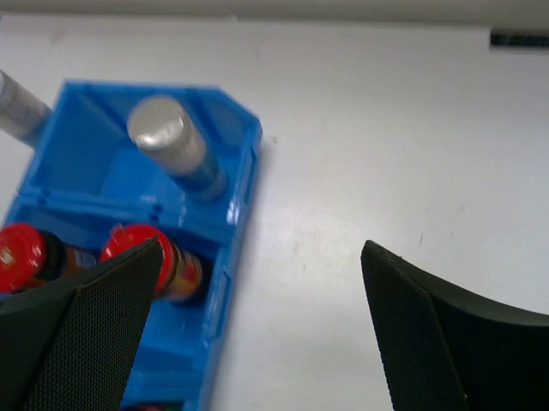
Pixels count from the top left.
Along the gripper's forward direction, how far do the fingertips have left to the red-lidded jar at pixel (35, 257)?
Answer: 3.1 inches
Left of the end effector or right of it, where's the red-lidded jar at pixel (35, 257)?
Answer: Left
